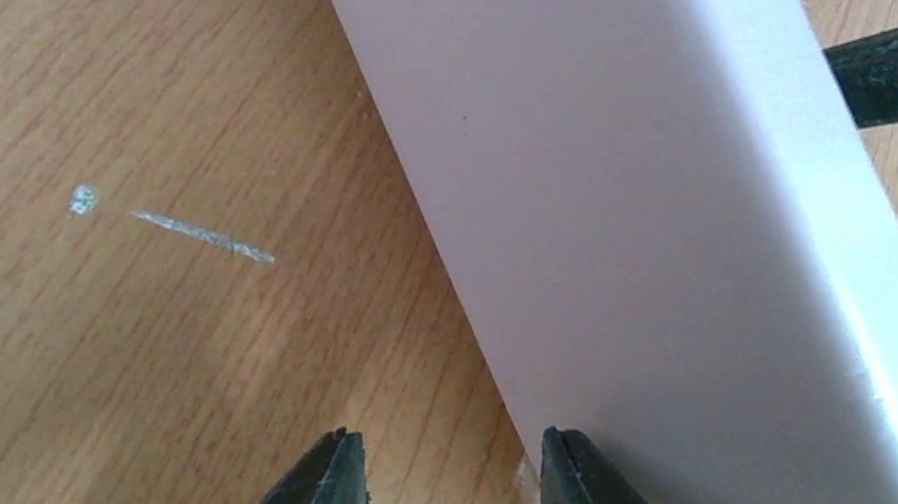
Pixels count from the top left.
Say whether the arm needs to shift left or right to align with the pale case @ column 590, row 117. right
State the up/down offset of the pale case from the gripper's pointing line in the gripper's own frame. Answer in inches. Just the number. Positive means down. -2.0
